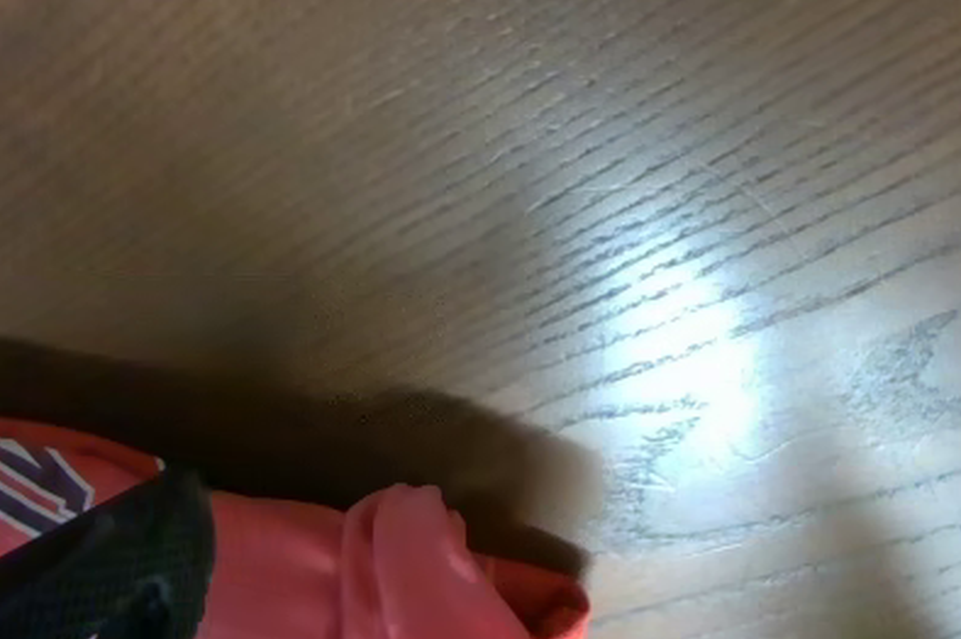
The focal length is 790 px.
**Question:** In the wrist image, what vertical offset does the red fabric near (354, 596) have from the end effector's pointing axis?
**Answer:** Moving 104 mm down aligns it.

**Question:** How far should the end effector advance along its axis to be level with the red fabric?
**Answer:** Roughly 80 mm.

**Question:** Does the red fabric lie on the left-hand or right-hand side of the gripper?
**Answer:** That's left.

